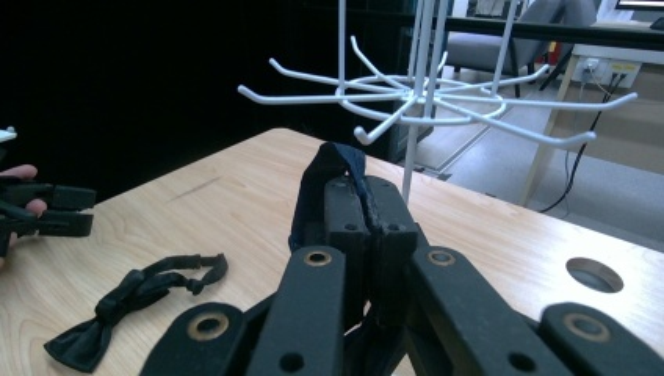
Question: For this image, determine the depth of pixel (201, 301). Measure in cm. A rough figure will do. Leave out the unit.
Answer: 33

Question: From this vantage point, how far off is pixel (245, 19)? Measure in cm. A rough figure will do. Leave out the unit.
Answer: 126

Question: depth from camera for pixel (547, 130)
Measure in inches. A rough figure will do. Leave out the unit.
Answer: 51

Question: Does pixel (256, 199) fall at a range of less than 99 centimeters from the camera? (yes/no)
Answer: Yes

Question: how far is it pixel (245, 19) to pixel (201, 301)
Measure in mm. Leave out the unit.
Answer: 1209

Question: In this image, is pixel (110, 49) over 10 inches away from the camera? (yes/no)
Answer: Yes

